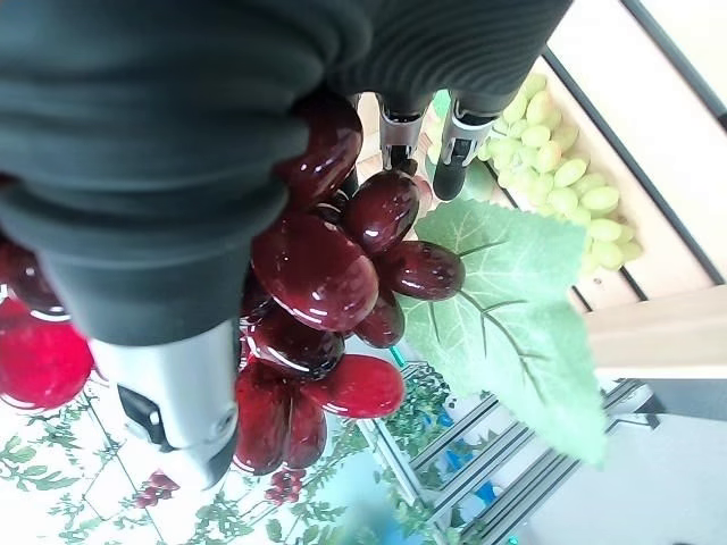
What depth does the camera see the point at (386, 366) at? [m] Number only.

0.140

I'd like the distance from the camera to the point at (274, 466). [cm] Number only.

11.7

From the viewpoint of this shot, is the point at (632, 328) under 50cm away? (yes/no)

Yes

